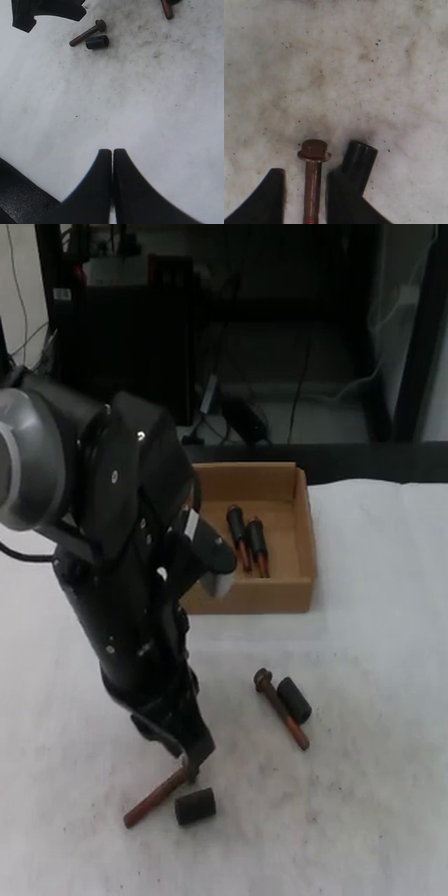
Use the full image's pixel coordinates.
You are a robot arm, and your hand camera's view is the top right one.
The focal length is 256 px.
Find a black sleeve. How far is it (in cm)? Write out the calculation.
Position in the image: (360, 159)
Endpoints: (343, 159), (370, 172)
Size in the image = √((370 - 343)² + (172 - 159)²) = 30 px
Actual size ≈ 1.7 cm
Distance from the camera = focal length × actual size / size in the image = 256 × 1.7 / 30 = 14.5 cm
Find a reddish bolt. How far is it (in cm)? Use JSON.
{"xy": [312, 198], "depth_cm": 15.9}
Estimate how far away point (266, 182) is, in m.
0.098
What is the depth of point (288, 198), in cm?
16.7
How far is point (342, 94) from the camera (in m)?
0.164
